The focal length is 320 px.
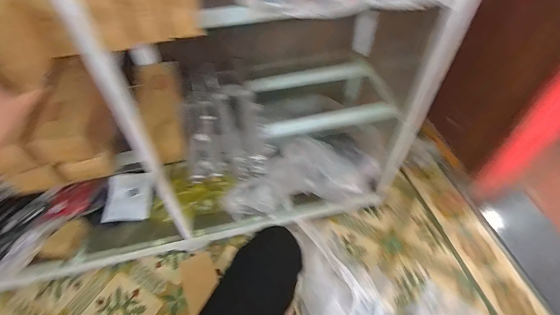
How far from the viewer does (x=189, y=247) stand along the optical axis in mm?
1121

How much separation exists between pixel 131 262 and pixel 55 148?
588 mm

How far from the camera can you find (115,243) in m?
1.090

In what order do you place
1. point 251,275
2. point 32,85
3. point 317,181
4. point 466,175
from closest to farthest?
1. point 32,85
2. point 251,275
3. point 317,181
4. point 466,175

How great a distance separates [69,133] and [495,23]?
1240mm

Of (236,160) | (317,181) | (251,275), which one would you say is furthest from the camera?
(317,181)

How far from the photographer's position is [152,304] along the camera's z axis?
1049 mm

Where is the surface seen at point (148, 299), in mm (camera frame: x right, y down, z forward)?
(-442, 476, 1059)

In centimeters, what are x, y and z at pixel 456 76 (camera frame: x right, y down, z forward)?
(65.4, -29.9, 116.9)

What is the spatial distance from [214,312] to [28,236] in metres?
0.787

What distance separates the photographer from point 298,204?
1115mm

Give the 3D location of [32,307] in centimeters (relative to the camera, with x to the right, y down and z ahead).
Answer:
(-82.2, 49.9, 104.8)

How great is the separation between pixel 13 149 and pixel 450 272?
1.310 meters

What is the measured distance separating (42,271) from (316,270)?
0.901 metres

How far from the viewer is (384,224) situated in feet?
3.909

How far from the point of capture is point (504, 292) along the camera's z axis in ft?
3.459

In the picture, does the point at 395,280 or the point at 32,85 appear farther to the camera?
the point at 395,280

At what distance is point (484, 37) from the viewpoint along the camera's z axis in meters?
1.044

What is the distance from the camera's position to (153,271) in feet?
3.642

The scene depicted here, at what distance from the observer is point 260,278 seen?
65.0cm

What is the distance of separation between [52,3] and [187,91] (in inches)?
21.66

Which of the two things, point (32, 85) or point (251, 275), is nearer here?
point (32, 85)

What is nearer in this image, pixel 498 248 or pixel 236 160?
pixel 236 160
